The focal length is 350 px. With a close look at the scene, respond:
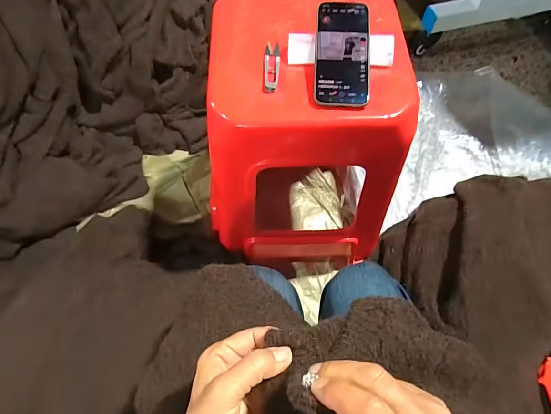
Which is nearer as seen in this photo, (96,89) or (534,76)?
(96,89)

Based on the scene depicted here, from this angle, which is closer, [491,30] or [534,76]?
[534,76]

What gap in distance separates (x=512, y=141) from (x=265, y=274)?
0.93 meters

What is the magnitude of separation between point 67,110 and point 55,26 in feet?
0.66

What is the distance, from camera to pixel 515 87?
1.20 m

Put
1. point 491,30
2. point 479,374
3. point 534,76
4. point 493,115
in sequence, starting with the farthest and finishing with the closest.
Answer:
point 491,30 > point 534,76 > point 493,115 > point 479,374

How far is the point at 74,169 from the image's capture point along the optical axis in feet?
3.04

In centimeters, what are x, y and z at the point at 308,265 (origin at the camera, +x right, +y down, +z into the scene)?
(8.2, 14.7, 88.2)

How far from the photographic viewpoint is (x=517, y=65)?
4.098 ft

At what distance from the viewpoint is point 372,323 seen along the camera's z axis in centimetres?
33.9

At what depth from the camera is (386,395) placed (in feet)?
0.69

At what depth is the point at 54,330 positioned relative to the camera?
22.62 inches

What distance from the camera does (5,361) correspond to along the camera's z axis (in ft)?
1.76

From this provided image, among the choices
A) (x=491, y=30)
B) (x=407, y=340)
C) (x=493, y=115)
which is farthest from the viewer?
(x=491, y=30)

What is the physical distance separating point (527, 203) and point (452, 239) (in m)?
0.16

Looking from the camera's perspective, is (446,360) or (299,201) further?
(299,201)

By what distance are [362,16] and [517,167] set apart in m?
0.79

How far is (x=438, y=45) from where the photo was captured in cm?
134.1

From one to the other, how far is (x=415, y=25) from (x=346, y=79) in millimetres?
1036

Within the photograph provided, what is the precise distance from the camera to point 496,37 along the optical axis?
1293 millimetres

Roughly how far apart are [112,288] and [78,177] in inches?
14.90

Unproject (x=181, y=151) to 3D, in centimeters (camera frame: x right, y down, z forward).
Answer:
(-27.9, -16.3, 104.4)

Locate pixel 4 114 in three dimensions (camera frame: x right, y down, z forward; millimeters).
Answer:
(-625, -213, 813)
